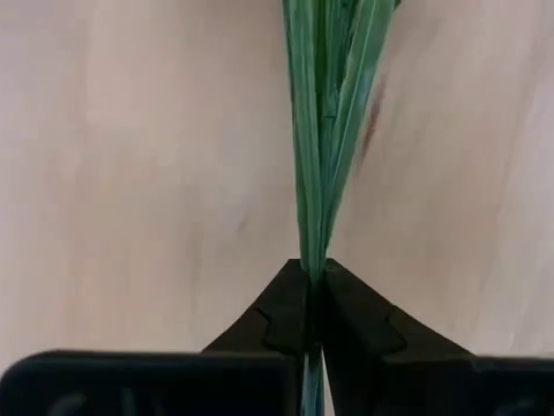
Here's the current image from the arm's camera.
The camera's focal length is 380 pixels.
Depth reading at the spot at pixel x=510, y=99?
11.6 centimetres.
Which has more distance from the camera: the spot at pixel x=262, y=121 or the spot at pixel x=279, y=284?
The spot at pixel x=262, y=121.
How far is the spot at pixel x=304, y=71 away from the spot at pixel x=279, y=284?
6.6 centimetres.
